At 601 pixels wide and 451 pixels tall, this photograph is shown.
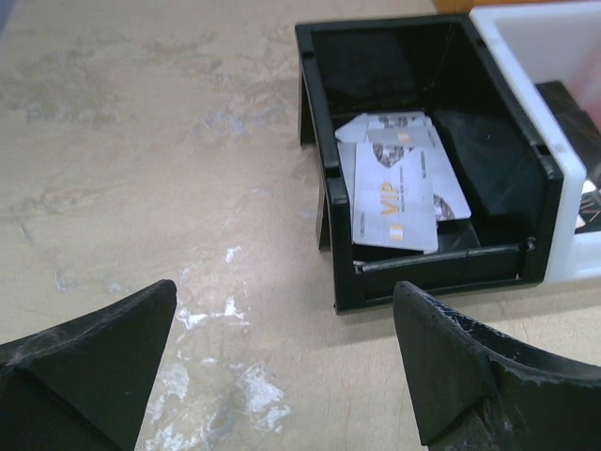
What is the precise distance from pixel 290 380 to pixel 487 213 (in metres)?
0.16

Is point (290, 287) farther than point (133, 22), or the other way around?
point (133, 22)

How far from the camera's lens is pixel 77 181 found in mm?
270

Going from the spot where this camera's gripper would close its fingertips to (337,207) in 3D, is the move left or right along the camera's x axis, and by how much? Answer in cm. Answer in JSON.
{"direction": "right", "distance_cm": 2.3}

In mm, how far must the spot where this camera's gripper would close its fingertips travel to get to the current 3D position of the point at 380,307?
75

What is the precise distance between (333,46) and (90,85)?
222mm

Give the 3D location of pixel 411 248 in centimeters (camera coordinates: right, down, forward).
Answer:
(6.7, 1.2, 22.9)

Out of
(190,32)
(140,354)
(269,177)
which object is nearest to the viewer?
(140,354)

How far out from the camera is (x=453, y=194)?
0.25 meters

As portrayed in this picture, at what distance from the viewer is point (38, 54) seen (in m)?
0.34

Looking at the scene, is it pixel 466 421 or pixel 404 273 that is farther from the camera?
pixel 404 273

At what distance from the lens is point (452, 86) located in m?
0.26

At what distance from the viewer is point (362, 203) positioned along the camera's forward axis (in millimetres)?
246

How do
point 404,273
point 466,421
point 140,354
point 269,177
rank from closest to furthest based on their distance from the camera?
point 466,421 → point 140,354 → point 404,273 → point 269,177

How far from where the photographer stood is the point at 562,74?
293 mm

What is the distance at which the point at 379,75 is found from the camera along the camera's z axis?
0.27 metres

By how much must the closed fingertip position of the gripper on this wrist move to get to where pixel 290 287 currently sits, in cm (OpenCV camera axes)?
(-0.1, 1.3, 8.6)

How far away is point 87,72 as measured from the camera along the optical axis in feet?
1.08

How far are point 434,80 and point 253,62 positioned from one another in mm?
163

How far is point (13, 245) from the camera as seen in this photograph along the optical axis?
0.24 m

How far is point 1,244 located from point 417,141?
303 mm

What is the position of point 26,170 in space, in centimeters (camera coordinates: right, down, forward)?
(-21.2, -4.4, 27.5)

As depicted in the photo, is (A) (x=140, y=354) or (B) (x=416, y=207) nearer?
(A) (x=140, y=354)

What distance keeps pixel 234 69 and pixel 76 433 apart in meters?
0.32

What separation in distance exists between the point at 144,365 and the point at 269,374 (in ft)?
0.34

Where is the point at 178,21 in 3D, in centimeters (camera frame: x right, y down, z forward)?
(-12.8, -21.0, 36.6)

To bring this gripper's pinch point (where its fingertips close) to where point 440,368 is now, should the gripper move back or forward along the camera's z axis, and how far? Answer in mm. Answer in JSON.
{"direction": "back", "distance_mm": 49}
